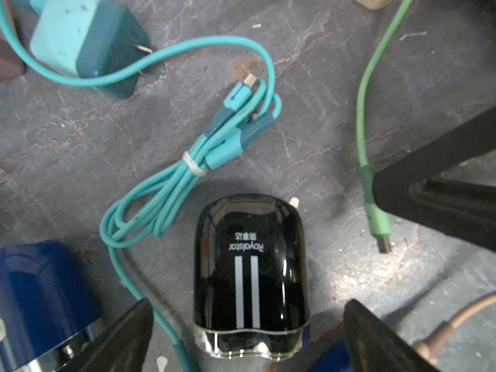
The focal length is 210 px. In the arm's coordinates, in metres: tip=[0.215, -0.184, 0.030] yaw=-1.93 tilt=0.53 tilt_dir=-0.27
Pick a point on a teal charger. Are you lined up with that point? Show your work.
Teal charger: at (86, 35)
Where the gripper would land: (249, 306)
Gap right in the picture ≈ -0.083 m
Gap up in the picture ≈ 0.124 m
Picture right, in the arm's axes = (cos(yaw), sin(yaw)) = (cos(-1.93), sin(-1.93)) = (-0.352, -0.936)
Picture up, in the arm's axes = (-sin(yaw), cos(yaw)) = (0.936, -0.352)
Move = gap right × picture right + gap up × picture up = -0.083 × (-0.352, -0.936) + 0.124 × (0.936, -0.352) = (0.145, 0.034) m
Goal = tip + move = (0.215, -0.184) + (0.145, 0.034) = (0.360, -0.150) m
Length of the move = √(0.145² + 0.034²) = 0.149 m
Lined up (within 0.02 m)? 0.149 ≥ 0.02, so no
